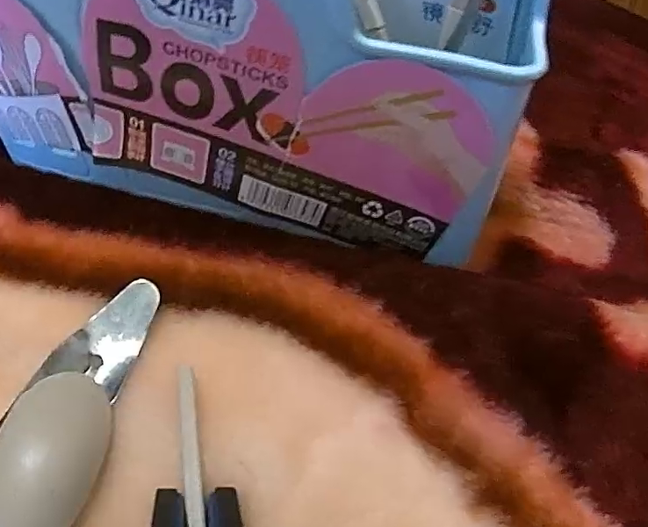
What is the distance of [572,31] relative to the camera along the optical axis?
290 mm

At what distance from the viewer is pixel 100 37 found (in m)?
0.129

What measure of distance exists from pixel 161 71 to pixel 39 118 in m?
0.062

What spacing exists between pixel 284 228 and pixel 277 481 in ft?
0.266

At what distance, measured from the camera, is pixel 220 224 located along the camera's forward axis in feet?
0.556

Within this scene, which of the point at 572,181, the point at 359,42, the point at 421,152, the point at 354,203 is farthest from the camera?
the point at 572,181

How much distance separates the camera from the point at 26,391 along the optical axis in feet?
0.394

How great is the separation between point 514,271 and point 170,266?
11.9 centimetres

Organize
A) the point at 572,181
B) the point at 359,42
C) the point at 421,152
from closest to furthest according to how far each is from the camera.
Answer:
the point at 359,42
the point at 421,152
the point at 572,181

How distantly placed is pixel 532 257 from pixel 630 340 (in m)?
0.053

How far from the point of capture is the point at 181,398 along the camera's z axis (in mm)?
128

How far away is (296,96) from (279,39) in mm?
16

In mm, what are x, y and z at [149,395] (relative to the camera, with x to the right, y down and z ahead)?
(-45, 34, 130)

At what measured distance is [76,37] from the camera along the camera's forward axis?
13.0 cm

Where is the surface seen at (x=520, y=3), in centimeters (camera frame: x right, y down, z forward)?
(6.2, -7.9, 14.1)

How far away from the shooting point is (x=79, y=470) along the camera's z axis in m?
0.110

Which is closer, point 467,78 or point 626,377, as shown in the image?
point 467,78

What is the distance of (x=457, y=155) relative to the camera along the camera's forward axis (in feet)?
0.444

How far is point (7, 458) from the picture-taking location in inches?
4.16

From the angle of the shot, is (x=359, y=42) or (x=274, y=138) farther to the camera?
(x=274, y=138)

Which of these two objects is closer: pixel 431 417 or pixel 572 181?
pixel 431 417

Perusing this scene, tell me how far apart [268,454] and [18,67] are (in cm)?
14.0

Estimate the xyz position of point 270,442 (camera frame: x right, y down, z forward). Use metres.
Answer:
(-0.012, 0.043, 0.125)
